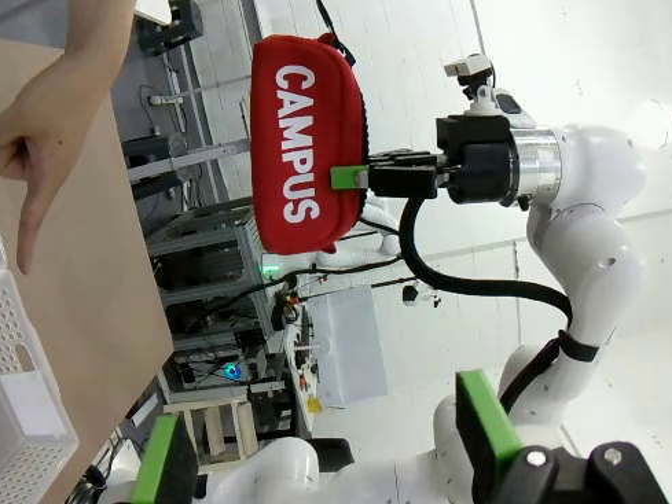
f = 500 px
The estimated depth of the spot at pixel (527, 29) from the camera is 376.2 cm.
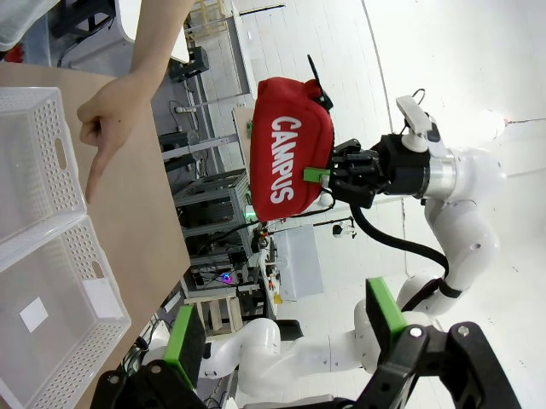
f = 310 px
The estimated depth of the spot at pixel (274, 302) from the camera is 231.8 cm.
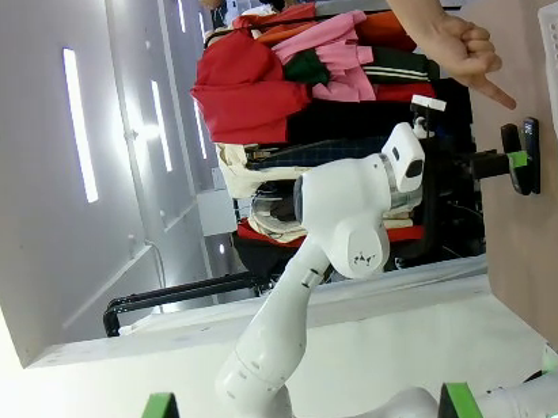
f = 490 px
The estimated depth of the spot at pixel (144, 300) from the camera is 208.1 cm.
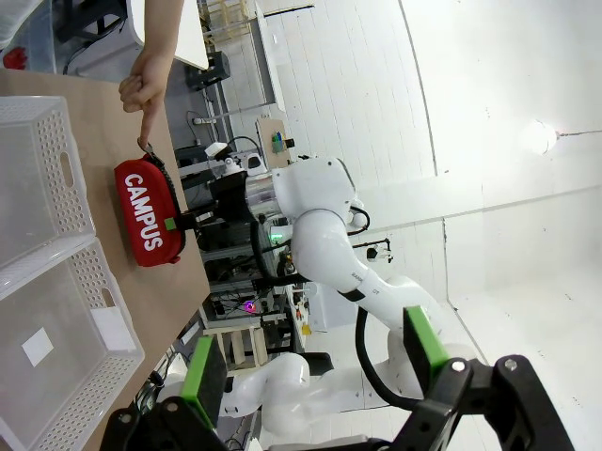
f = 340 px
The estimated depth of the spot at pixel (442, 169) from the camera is 403.7 cm.
